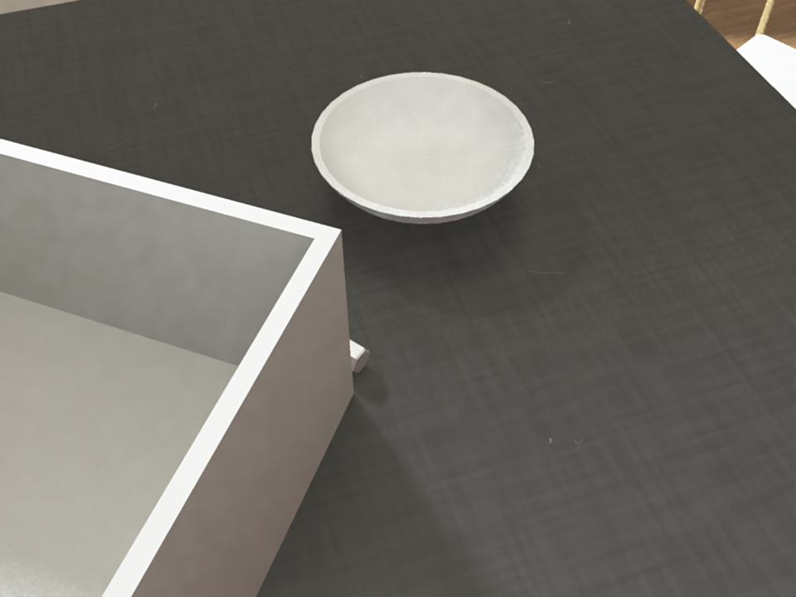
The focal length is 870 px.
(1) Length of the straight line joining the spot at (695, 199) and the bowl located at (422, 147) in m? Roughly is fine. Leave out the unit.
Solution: 0.11
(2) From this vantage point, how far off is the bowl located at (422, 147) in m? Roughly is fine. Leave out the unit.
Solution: 0.35
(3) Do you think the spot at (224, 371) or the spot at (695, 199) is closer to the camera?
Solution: spot at (224, 371)
